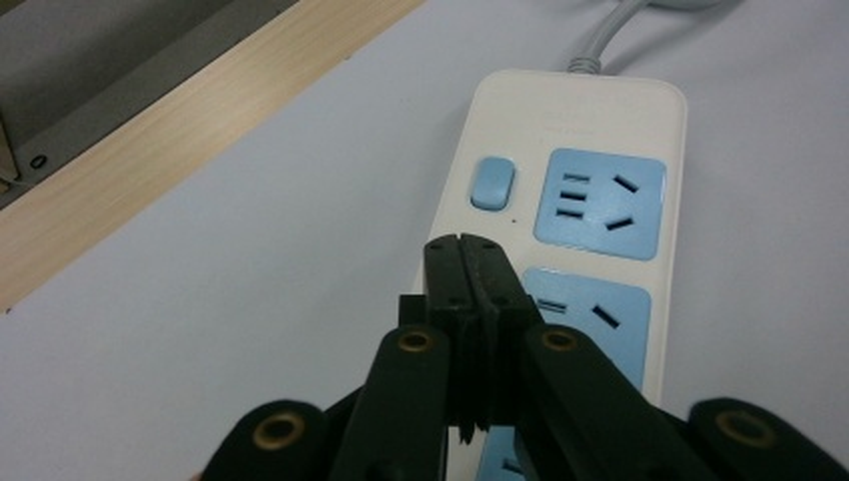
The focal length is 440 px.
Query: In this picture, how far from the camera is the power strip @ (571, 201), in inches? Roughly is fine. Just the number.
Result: 5
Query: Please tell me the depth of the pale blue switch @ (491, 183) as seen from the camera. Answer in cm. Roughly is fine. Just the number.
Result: 14
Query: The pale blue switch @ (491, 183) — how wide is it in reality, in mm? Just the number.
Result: 11
